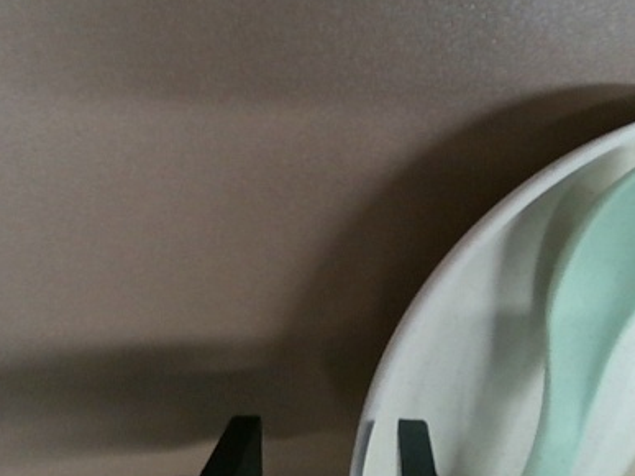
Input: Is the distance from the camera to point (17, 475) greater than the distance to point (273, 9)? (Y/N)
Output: Y
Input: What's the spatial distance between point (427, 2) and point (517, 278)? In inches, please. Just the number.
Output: 2.9
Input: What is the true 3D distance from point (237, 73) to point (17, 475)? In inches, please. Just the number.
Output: 4.6
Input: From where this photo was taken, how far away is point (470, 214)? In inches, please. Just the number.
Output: 6.6
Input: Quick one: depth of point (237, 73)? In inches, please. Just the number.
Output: 5.6
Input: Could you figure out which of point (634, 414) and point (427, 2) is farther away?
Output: point (634, 414)
